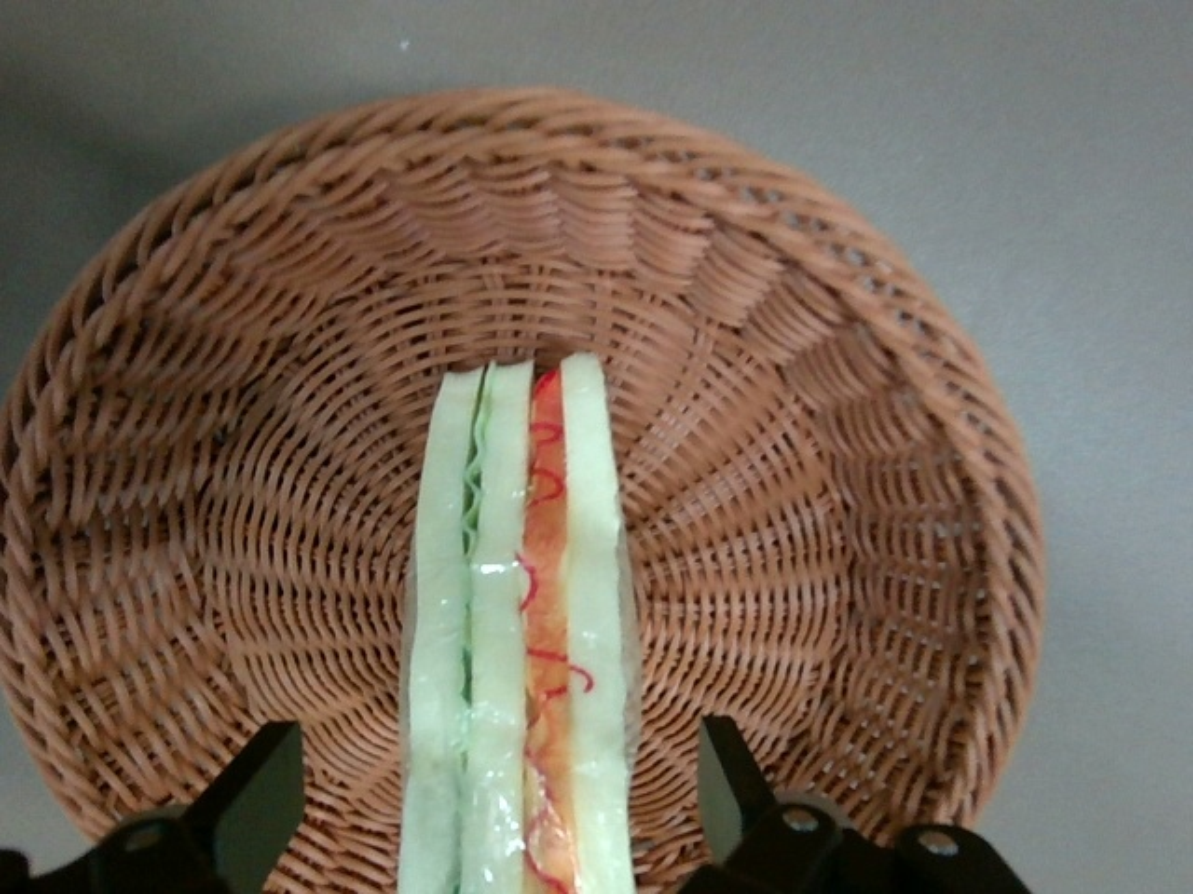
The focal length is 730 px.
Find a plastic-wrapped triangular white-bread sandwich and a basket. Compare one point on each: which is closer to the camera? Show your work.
Plastic-wrapped triangular white-bread sandwich: at (519, 706), depth: about 15.5 cm
Basket: at (213, 429), depth: about 22.5 cm
Depths: 15.5 < 22.5
Closer: plastic-wrapped triangular white-bread sandwich
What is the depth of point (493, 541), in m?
0.169
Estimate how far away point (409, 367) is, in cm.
22.0
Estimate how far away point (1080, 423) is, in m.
0.238
